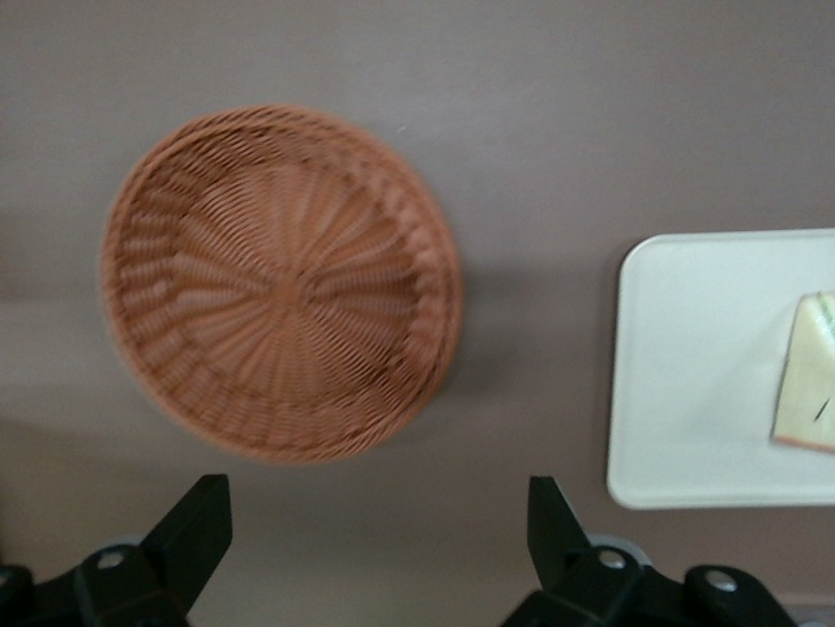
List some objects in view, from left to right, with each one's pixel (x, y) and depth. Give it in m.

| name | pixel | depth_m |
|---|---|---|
| brown wicker basket | [279, 281] | 0.444 |
| white rectangular tray | [703, 331] | 0.453 |

